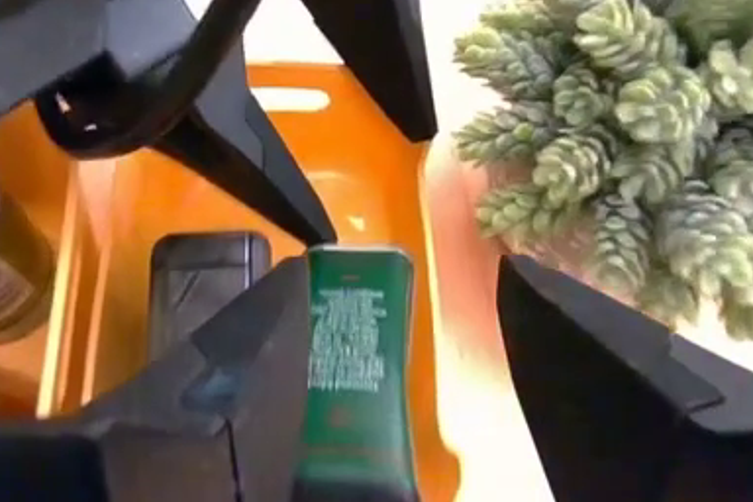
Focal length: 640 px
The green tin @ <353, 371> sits 36 mm from the gripper's fingertips.
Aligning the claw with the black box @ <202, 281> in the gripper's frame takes 45 mm to the left and 25 mm down.
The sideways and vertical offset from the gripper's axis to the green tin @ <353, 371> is 7 mm to the left and 30 mm down.
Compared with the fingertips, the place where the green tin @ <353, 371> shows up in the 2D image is lower.
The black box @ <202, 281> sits 71 mm from the gripper's fingertips.
